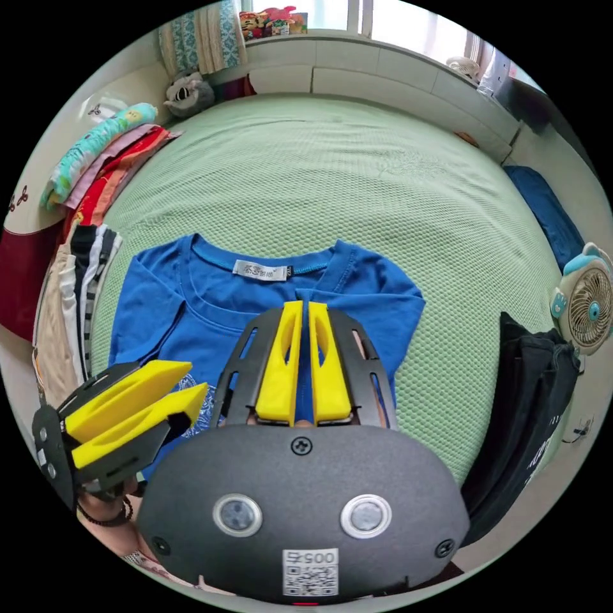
* **depth to the spot at column 212, row 172:** 26.8 cm
* **camera range to the spot at column 189, row 173:** 27.8 cm
* **sensor-to-spot at column 448, row 415 distance:** 15.2 cm
* **the spot at column 228, row 198 depth value:** 23.8 cm
* **camera-to-spot at column 348, row 252 distance:** 19.6 cm
* **camera depth of the spot at column 223, row 307:** 19.0 cm
* **the spot at column 441, row 389 observed depth:** 16.2 cm
